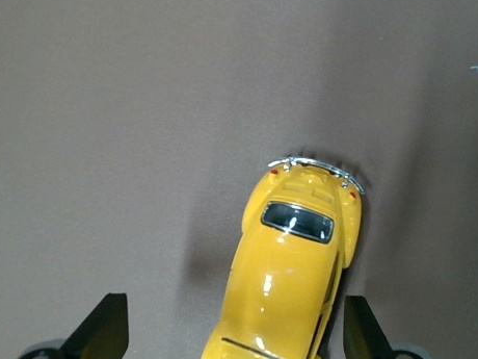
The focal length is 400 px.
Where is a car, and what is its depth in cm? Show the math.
Position in the image: (301, 215)
Edge pixels: (231, 270), (334, 300)
Apparent span = sqrt((334 - 231)**2 + (300 - 270)**2) = 107 px
Actual span ~ 3.9 cm
Depth = focal length * actual span / apparent span = 400 * 3.9 / 107 = 14.6 cm
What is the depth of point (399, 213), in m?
0.162
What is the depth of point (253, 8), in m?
0.180
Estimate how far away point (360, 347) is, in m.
0.125
